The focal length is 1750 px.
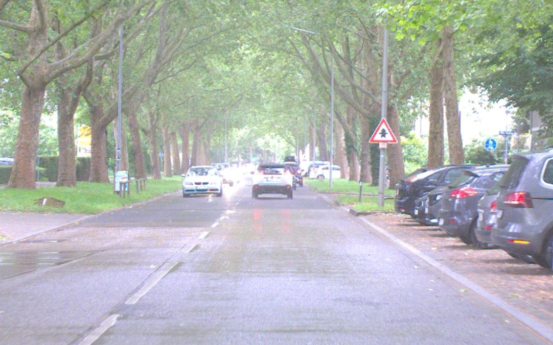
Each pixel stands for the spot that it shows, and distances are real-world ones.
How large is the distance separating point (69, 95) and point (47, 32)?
13776mm

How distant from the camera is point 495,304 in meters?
19.7

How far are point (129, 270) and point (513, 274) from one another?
222 inches

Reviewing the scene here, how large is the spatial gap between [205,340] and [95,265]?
12.2 meters

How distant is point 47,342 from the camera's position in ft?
51.1

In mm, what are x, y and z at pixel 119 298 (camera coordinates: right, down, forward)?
(-1810, 1451, 20245)

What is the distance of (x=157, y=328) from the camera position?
16.4m

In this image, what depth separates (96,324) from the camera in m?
17.2

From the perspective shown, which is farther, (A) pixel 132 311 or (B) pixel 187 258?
(B) pixel 187 258

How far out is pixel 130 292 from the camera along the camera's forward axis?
836 inches

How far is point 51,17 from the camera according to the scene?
66292 millimetres

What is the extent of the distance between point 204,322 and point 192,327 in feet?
1.86

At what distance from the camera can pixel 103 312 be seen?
18513 millimetres

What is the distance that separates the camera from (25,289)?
72.5 ft

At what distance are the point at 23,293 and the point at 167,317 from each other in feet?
12.0

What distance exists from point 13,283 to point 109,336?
7.52 meters

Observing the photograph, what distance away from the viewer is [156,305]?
1947 cm

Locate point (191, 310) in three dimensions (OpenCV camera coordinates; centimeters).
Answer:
(-90, 145, 1851)

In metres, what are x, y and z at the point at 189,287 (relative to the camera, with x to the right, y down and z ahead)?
(-1.10, 1.44, 22.20)
